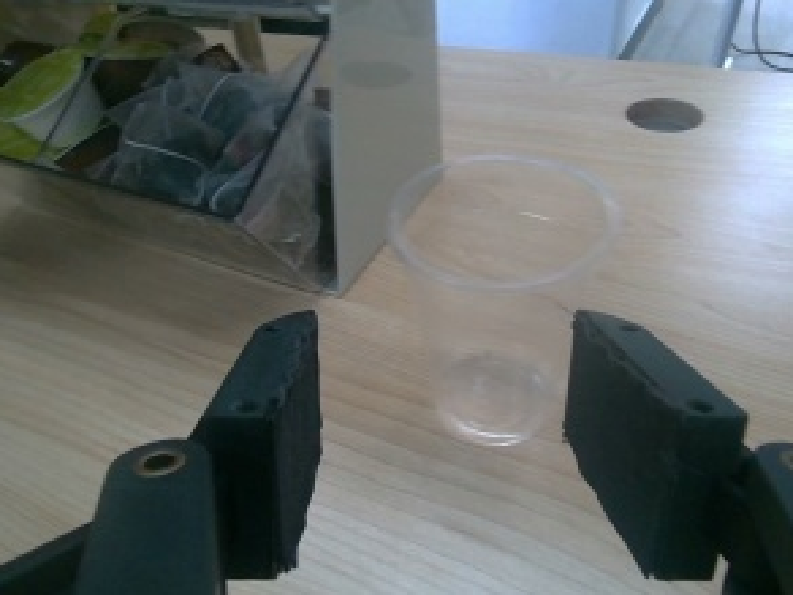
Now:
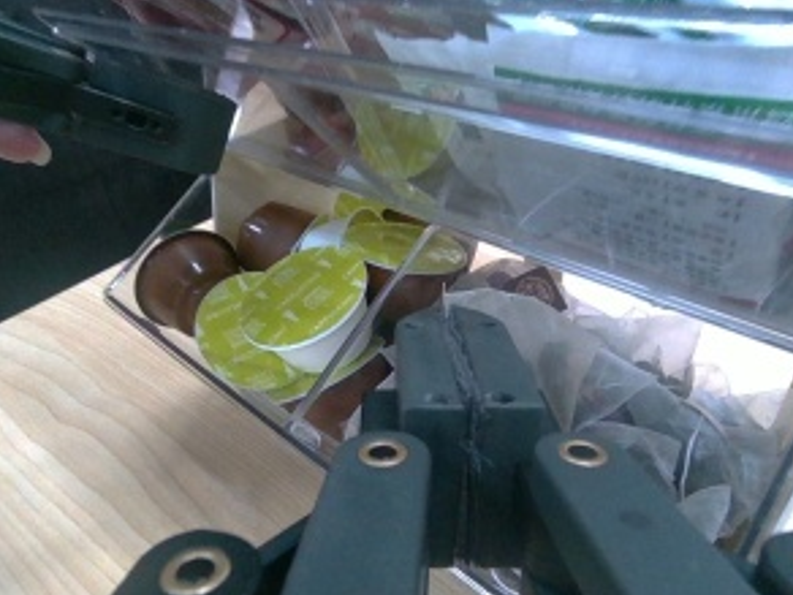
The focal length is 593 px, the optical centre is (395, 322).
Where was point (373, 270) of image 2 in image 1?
[90, 60]
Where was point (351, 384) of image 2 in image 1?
[88, 143]
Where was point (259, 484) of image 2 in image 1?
[54, 259]
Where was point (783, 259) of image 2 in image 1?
out of view
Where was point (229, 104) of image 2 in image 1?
out of view
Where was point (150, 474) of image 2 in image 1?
out of view
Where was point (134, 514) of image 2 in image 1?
out of view
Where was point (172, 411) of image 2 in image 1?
out of view
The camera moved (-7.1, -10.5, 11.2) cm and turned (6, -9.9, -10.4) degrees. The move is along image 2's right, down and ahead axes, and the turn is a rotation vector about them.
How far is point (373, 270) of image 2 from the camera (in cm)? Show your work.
Match in image 1: (90, 60)
Lens distortion: small
Without the rotation = (90, 60) rotated by (-6, 9.9, 10.4) degrees = (260, 108)
Parallax in y = 108 - 270 = -162 px
Pixels from centre = 108 - 322 = -214 px
Depth = (focal length * move down - pixels from centre * move ahead) / parallax = (593 * (-10.5) - (-214) * 11.2) / (-162) = (-6226.5 - (-2396.8)) / (-162) = -3829.7 / (-162) = 23.6 cm
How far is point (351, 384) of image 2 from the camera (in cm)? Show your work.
Match in image 1: (88, 143)
Lens distortion: small
Without the rotation = (88, 143) rotated by (-6, 9.9, 10.4) degrees = (242, 179)
Parallax in y = 179 - 384 = -205 px
Pixels from centre = 179 - 322 = -143 px
Depth = (focal length * move down - pixels from centre * move ahead) / parallax = (593 * (-10.5) - (-143) * 11.2) / (-205) = (-6226.5 - (-1601.6)) / (-205) = -4624.9 / (-205) = 22.6 cm
